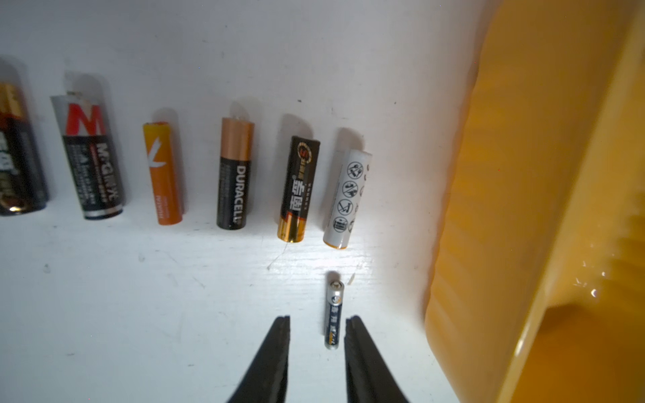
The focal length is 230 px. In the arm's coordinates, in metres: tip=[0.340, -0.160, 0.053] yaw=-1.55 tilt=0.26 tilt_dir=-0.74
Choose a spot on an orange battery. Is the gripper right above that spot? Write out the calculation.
Orange battery: pixel (155, 130)
Spot straight below the gripper: (307, 269)
Error right in the picture: about -0.063 m
Error up in the picture: about 0.073 m
Picture right, in the arm's axes = (cos(yaw), sin(yaw)) = (cos(-1.55), sin(-1.55)) = (0.021, -1.000)
Picture up, in the arm's axes = (-sin(yaw), cos(yaw)) = (1.000, 0.021)
Move = error right * picture right + error up * picture up = -0.063 * (0.021, -1.000) + 0.073 * (1.000, 0.021) = (0.072, 0.065) m
New position = tip + move = (0.340, -0.160) + (0.072, 0.065) = (0.412, -0.095) m
Distance to move = sqrt(0.072^2 + 0.065^2) = 0.097 m
Lined up (within 0.02 m)? 0.097 >= 0.02, so no
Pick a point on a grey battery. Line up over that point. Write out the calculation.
Grey battery: pixel (337, 287)
Spot straight below the gripper: (307, 269)
Error right in the picture: about 0.017 m
Error up in the picture: about -0.009 m
Picture right, in the arm's axes = (cos(yaw), sin(yaw)) = (cos(-1.55), sin(-1.55)) = (0.021, -1.000)
Picture up, in the arm's axes = (-sin(yaw), cos(yaw)) = (1.000, 0.021)
Move = error right * picture right + error up * picture up = 0.017 * (0.021, -1.000) + (-0.009) * (1.000, 0.021) = (-0.009, -0.017) m
New position = tip + move = (0.340, -0.160) + (-0.009, -0.017) = (0.331, -0.177) m
Distance to move = sqrt((-0.009)^2 + (-0.017)^2) = 0.019 m
Lined up before the move (within 0.02 m)? 0.019 < 0.02, so yes
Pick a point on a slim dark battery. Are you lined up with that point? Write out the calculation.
Slim dark battery: pixel (303, 153)
Spot straight below the gripper: (307, 269)
Error right in the picture: about -0.003 m
Error up in the picture: about 0.064 m
Picture right, in the arm's axes = (cos(yaw), sin(yaw)) = (cos(-1.55), sin(-1.55)) = (0.021, -1.000)
Picture up, in the arm's axes = (-sin(yaw), cos(yaw)) = (1.000, 0.021)
Move = error right * picture right + error up * picture up = -0.003 * (0.021, -1.000) + 0.064 * (1.000, 0.021) = (0.064, 0.004) m
New position = tip + move = (0.340, -0.160) + (0.064, 0.004) = (0.404, -0.156) m
Distance to move = sqrt(0.064^2 + 0.004^2) = 0.064 m
Lined up (within 0.02 m)? 0.064 >= 0.02, so no
